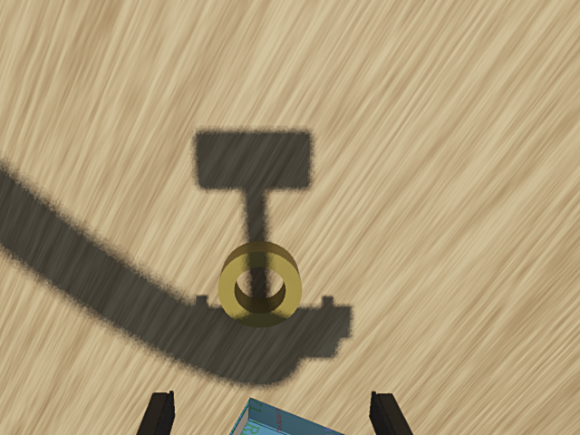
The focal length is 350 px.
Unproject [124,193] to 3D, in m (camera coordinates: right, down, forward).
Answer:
(-0.104, -0.015, 0.209)

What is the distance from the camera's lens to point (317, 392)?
26.0 centimetres

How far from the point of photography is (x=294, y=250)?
0.228 metres

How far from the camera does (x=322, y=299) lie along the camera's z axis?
239mm

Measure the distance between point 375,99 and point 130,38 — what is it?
0.471 feet

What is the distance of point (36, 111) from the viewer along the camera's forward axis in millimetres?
192

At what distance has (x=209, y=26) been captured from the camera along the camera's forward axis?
189 millimetres

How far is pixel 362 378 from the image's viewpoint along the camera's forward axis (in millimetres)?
259

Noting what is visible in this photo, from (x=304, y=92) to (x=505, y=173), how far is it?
0.133 metres

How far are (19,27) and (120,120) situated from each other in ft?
0.234

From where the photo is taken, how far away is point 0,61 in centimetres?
18.3

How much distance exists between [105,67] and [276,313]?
6.99 inches

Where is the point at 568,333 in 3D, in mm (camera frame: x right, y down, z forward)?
(193, 81, 261)

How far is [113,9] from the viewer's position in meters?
0.182

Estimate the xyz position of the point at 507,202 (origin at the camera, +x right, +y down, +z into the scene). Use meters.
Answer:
(0.135, -0.009, 0.230)

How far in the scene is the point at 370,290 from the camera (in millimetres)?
240
